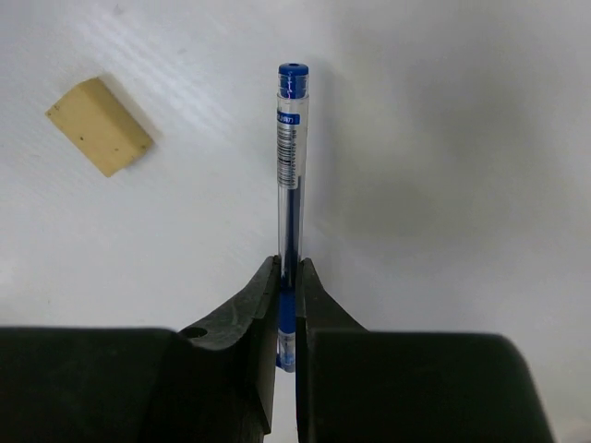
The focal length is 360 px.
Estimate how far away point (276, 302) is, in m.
0.10
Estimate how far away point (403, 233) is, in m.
0.16
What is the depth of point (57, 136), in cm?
15.1
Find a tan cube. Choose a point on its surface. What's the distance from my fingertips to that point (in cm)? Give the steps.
Where the fingertips would meet: at (289, 265), depth ≈ 14.9 cm
Tan cube: at (89, 114), depth ≈ 13.3 cm
Forward = object depth - fingertip depth = 13.3 - 14.9 = -1.6 cm
Right of the fingertips ≈ -7.4 cm
Down from the fingertips ≈ -5.8 cm
Total distance = sqrt(forward^2 + right^2 + down^2) = sqrt((-1.6)^2 + (-7.4)^2 + (-5.8)^2) = 9.5 cm
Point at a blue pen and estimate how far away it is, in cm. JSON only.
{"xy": [292, 96], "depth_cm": 11.4}
